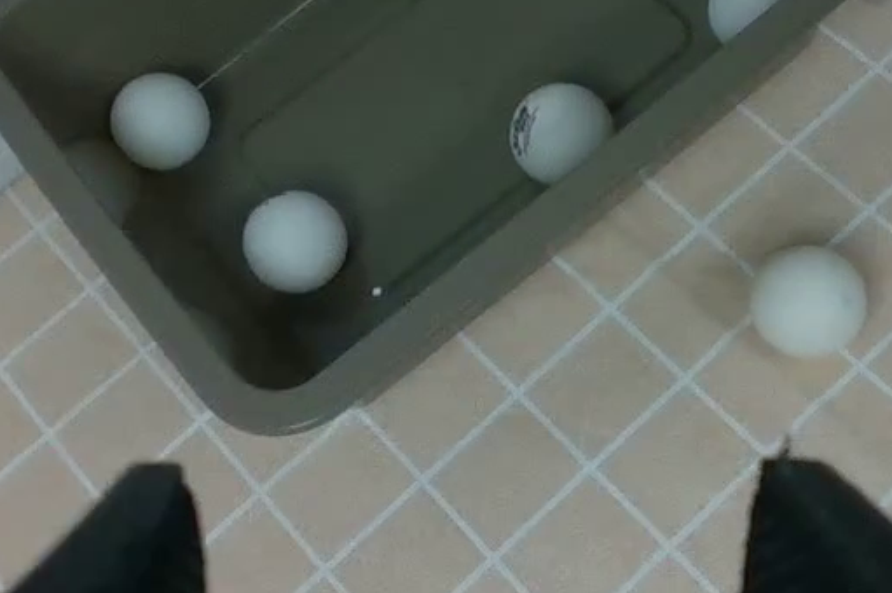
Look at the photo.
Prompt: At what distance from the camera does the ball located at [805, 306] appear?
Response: Around 53.6cm.

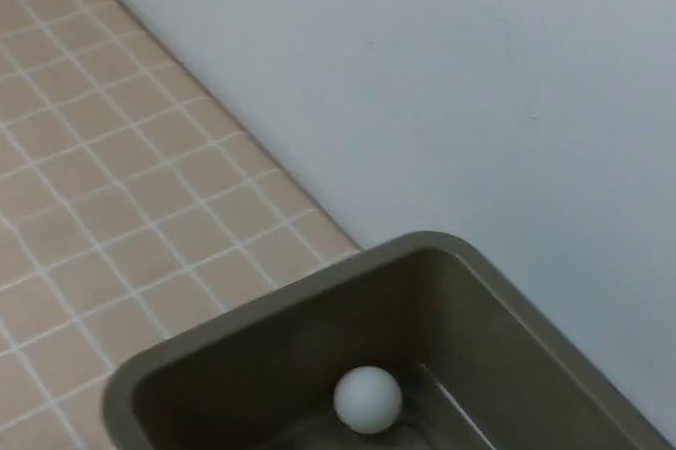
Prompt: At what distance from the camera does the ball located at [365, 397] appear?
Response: Around 53.3cm.

